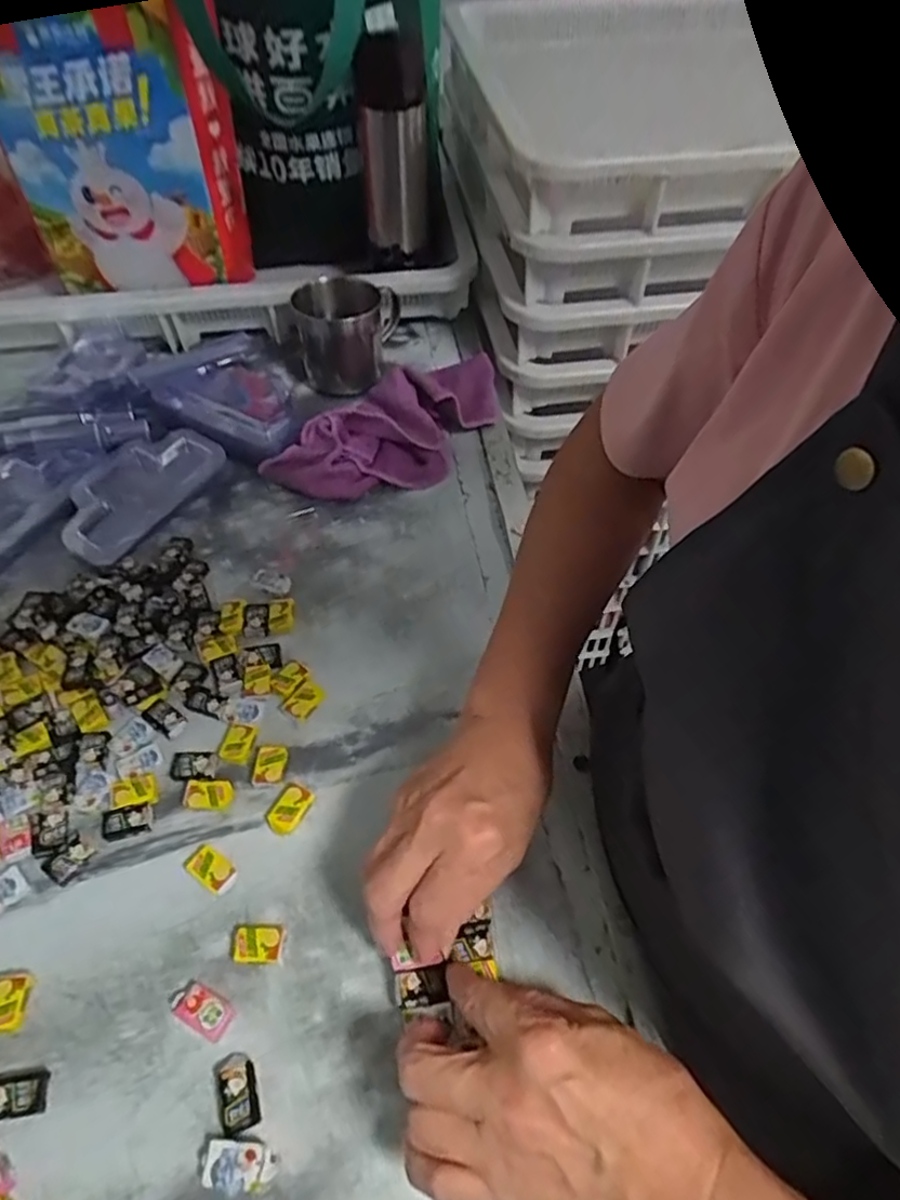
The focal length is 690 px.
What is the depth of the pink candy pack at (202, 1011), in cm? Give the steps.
Edge pixels: (175, 992), (227, 1030)
Actual size: about 3.3 cm
Apparent size = sqrt((227 - 175)^2 + (1030 - 992)^2) = 64 px
Distance from the camera = focal length * actual size / apparent size = 690 * 3.3 / 64 = 35.6 cm
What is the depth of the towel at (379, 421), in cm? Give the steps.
Edge pixels: (261, 463), (492, 424)
Actual size: about 21.0 cm
Apparent size = sqrt((492 - 261)^2 + (463 - 424)^2) = 234 px
Distance from the camera = focal length * actual size / apparent size = 690 * 21.0 / 234 = 61.9 cm
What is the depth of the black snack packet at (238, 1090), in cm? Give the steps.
Edge pixels: (231, 1054), (243, 1133)
Actual size: about 3.8 cm
Apparent size = sqrt((243 - 231)^2 + (1133 - 1054)^2) = 80 px
Distance from the camera = focal length * actual size / apparent size = 690 * 3.8 / 80 = 32.8 cm
